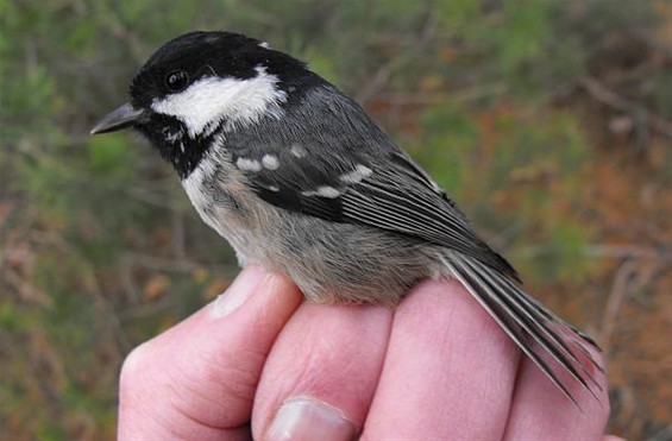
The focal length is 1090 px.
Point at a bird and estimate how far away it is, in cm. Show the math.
Pixel: (322, 191)
Edges: (140, 67), (601, 388)
Apparent span = sqrt((601 - 140)^2 + (388 - 67)^2) = 562 px
Actual span ≈ 8.6 cm
Distance = focal length * actual span / apparent span = 1090 * 8.6 / 562 = 16.7 cm
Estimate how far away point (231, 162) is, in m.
0.17
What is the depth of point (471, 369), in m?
0.15
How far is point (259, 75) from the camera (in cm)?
17.5
